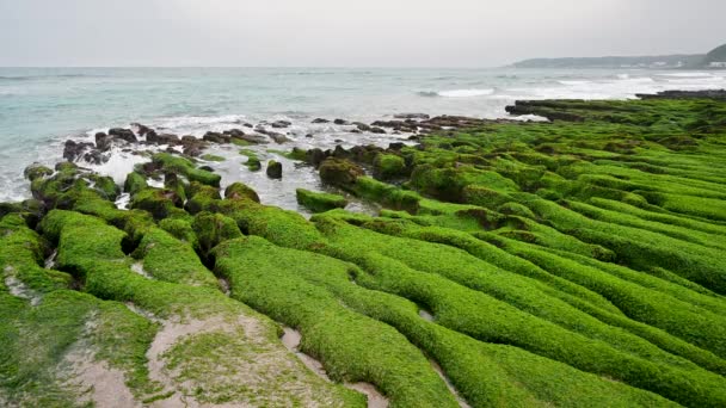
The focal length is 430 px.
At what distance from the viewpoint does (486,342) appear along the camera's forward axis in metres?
7.77

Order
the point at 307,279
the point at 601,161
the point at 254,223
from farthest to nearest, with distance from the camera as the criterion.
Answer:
the point at 601,161 → the point at 254,223 → the point at 307,279

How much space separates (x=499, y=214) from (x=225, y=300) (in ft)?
29.4

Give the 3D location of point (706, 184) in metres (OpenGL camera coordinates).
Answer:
(12.76, 0.73, -15.92)

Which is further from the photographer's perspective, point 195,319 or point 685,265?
point 685,265

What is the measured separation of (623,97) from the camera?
69562 millimetres

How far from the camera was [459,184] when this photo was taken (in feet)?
59.3

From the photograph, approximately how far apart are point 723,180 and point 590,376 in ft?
47.3

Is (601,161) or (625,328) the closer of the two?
(625,328)

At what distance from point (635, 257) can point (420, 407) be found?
7998 millimetres

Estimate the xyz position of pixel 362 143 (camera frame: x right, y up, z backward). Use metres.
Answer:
(-0.05, 4.61, -32.75)

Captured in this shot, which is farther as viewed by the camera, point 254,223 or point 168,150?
point 168,150

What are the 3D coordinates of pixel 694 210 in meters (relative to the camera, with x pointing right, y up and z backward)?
(10.57, -0.21, -13.66)

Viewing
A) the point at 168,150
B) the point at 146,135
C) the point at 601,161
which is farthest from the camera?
the point at 146,135

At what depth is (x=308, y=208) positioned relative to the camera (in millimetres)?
17719

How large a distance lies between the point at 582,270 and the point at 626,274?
1.05 m

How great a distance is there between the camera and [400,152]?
25.6m

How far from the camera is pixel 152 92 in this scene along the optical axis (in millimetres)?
75750

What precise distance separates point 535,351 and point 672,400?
2.03 metres

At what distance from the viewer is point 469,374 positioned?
6.86m

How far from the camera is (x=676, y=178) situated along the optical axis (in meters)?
17.0

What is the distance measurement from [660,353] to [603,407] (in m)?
1.90

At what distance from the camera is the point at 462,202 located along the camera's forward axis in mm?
17516
